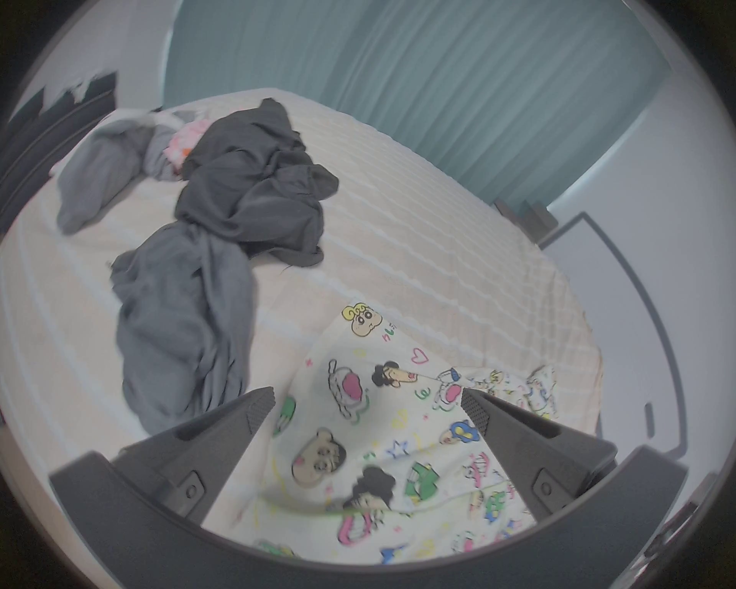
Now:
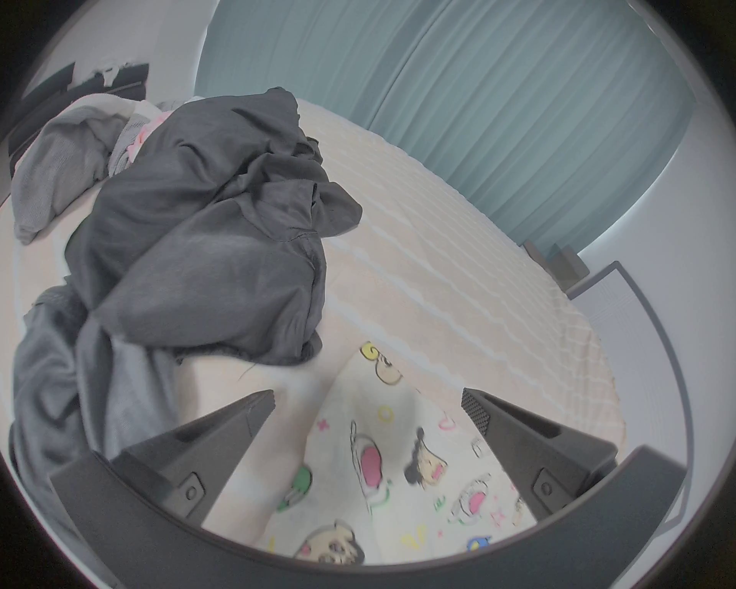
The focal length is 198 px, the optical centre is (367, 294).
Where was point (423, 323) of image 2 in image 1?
[387, 248]
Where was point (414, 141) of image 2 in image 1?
[383, 114]
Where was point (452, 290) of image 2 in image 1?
[410, 231]
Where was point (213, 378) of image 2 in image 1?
[265, 274]
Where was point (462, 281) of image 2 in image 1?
[419, 226]
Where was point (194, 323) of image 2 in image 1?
[269, 229]
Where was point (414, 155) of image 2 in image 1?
[383, 129]
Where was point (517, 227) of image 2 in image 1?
[487, 187]
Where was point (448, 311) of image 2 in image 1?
[406, 243]
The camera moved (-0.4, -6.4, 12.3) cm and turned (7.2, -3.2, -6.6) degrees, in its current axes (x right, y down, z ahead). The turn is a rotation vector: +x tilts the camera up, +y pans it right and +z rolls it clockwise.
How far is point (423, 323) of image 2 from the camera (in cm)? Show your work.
In image 1: (387, 248)
Lens distortion: small
With the camera's turn undone = (387, 248) rotated by (-7.2, 3.2, 6.6) degrees = (401, 276)
Shift in y = 276 - 323 = -47 px
Pixels from centre = 276 - 294 = -18 px
Depth = (focal length · move down - pixels from centre · move ahead) / shift = (198 · (-6.4) - (-18) · 12.3) / (-47) = (-1267.2 - (-221.4)) / (-47) = -1045.8 / (-47) = 22.3 cm
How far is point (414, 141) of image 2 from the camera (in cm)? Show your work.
In image 1: (383, 114)
Lens distortion: too large to triangulate
Estimated depth ≈ 98.0 cm
